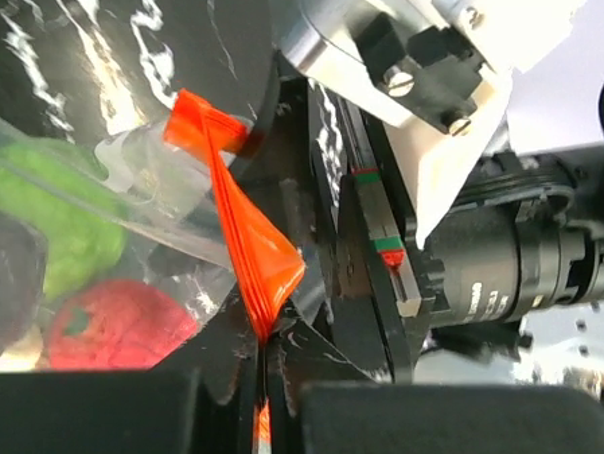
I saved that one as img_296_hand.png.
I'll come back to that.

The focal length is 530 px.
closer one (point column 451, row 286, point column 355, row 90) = Point column 355, row 90
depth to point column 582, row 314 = 40.5 cm
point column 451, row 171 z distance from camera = 13.5 cm
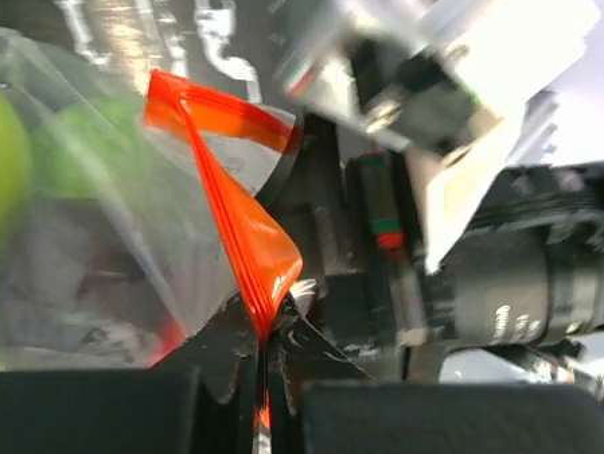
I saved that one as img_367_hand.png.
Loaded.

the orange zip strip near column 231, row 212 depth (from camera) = 10.9 cm
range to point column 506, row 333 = 16.4 cm
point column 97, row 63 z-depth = 23.9 cm
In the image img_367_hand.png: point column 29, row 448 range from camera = 3.0 cm
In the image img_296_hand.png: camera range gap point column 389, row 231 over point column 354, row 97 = 2.5 cm
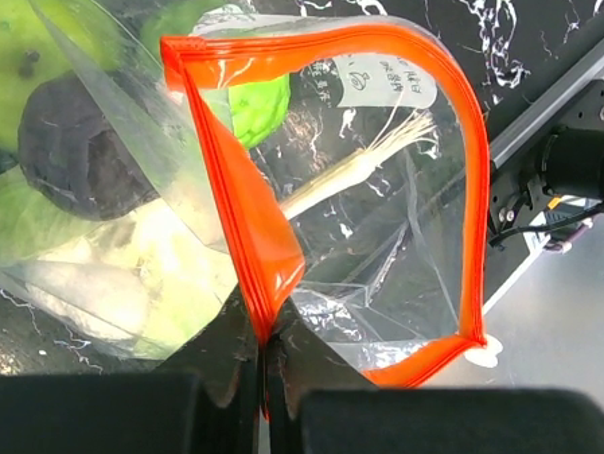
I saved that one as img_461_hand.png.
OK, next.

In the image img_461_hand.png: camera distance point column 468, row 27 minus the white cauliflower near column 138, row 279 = 21.0 cm
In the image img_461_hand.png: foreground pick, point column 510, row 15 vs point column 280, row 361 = Point column 280, row 361
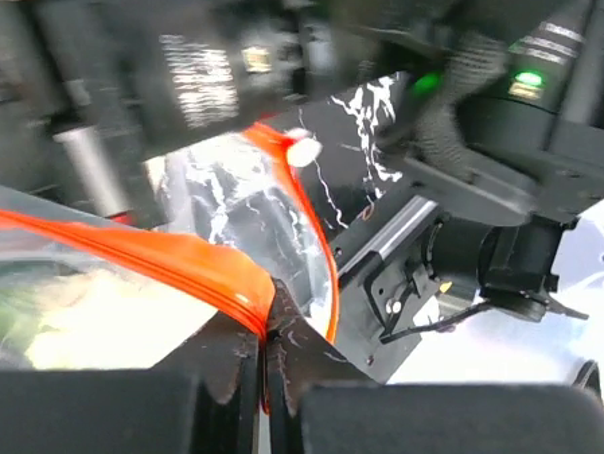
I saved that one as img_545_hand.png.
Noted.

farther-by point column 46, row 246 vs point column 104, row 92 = 4.4 cm
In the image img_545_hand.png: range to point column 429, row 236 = 50.7 cm
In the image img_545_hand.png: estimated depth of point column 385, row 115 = 46.6 cm
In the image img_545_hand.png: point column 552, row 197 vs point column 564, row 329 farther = Point column 564, row 329
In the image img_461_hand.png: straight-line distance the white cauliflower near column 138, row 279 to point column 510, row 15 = 40.2 cm
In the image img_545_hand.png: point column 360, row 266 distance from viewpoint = 46.8 cm
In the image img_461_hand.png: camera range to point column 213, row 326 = 10.0 cm
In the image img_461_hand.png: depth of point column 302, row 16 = 34.6 cm
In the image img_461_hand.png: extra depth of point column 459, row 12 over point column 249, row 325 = 32.2 cm
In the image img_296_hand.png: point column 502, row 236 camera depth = 16.9 cm
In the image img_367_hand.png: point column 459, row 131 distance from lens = 11.5 cm
